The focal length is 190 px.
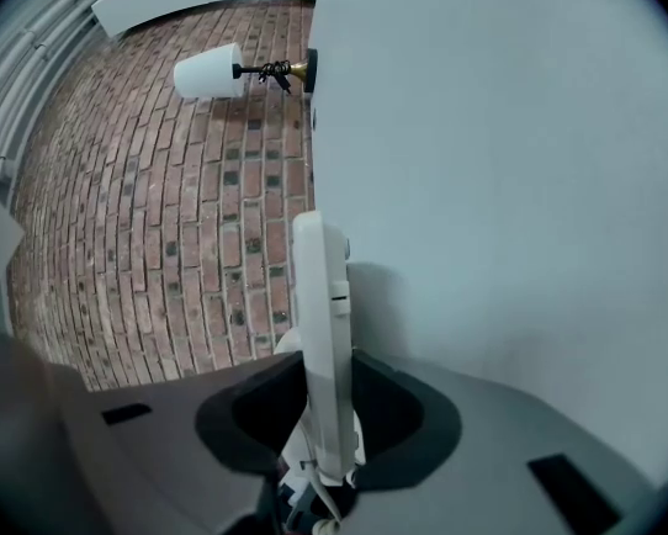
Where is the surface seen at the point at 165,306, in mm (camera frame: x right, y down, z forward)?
(-449, 106, 392)

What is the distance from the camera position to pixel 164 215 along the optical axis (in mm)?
386

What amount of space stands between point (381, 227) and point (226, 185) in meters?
0.46

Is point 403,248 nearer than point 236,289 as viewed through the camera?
Yes

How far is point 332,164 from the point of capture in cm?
29.0

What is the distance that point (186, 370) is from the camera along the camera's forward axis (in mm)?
405

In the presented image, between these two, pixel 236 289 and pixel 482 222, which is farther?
pixel 236 289

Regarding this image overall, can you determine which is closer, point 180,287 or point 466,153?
point 466,153

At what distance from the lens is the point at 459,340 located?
0.273 ft

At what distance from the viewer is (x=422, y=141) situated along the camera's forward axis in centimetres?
9.4

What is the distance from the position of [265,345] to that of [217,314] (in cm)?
15.0

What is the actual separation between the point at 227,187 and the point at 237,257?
0.613 feet

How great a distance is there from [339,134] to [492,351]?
29.4cm

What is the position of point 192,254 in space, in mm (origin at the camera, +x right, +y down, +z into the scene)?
(-363, -32, 411)

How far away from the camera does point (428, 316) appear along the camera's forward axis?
107mm

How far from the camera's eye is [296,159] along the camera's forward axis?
0.47 m

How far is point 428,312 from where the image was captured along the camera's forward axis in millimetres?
107

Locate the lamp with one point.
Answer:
(221, 74)
